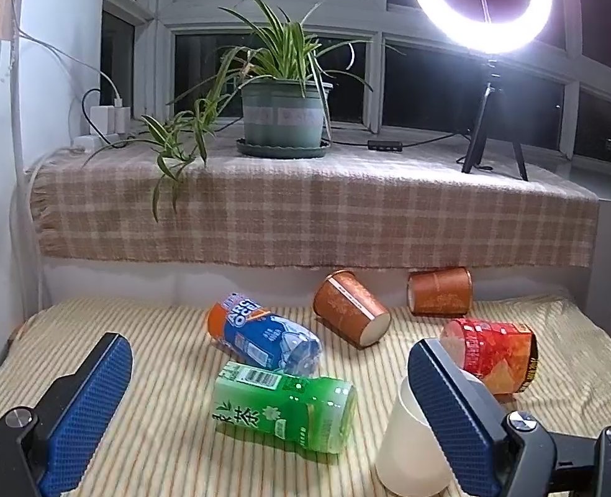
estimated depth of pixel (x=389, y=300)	0.525 meters
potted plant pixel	(x=284, y=110)
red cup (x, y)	(x=489, y=353)
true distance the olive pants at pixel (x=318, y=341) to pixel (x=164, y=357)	not in frame
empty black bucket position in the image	not in this picture
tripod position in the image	(x=484, y=115)
